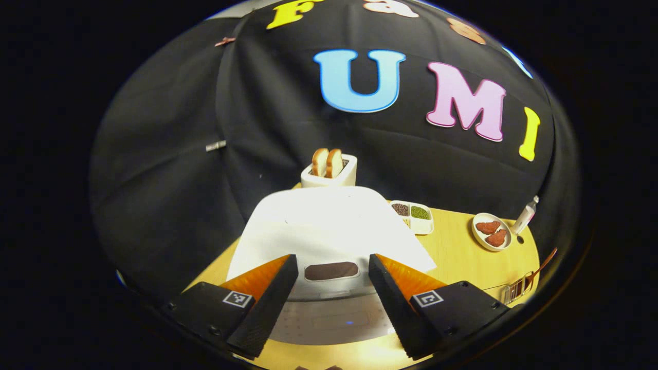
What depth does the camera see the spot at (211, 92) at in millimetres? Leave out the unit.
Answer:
473
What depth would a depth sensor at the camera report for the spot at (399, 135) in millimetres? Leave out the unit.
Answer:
507
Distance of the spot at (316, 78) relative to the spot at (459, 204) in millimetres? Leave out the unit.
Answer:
796
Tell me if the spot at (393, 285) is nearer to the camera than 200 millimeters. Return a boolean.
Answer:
True
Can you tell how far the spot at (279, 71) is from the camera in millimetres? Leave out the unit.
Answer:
469
